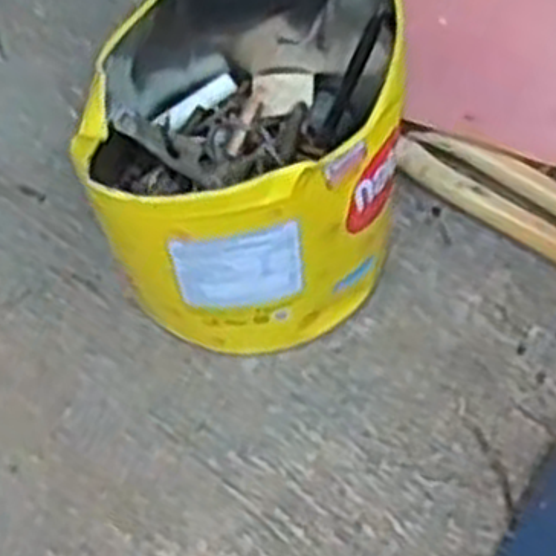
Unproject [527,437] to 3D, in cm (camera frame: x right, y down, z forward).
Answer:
(12.2, 7.7, 59.0)

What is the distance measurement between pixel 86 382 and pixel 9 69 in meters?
0.202

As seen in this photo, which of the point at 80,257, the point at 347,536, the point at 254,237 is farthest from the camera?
the point at 80,257

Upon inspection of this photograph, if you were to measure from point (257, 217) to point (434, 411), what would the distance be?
163 millimetres

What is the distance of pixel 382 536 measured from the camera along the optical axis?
0.568 metres

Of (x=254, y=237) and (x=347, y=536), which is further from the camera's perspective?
(x=347, y=536)

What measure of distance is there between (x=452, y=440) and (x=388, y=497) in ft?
0.142

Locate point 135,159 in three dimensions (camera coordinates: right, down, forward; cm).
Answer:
(-7.6, -6.3, 61.1)

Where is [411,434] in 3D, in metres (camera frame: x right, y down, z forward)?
(0.065, 0.076, 0.589)

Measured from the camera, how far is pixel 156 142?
587 millimetres

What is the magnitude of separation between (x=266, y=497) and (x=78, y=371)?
0.380ft

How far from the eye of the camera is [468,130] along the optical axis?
25.15 inches

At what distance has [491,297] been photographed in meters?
0.620

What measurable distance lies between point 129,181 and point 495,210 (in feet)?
0.645

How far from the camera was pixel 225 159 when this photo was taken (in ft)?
1.970

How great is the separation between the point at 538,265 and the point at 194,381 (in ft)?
0.630

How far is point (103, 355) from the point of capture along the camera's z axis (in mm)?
606

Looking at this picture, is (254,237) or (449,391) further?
(449,391)

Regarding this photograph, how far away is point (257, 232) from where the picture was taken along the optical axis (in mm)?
505

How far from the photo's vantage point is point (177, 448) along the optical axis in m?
0.583

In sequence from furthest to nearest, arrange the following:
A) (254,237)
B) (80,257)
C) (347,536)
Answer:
(80,257), (347,536), (254,237)

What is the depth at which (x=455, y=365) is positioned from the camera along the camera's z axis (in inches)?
23.82
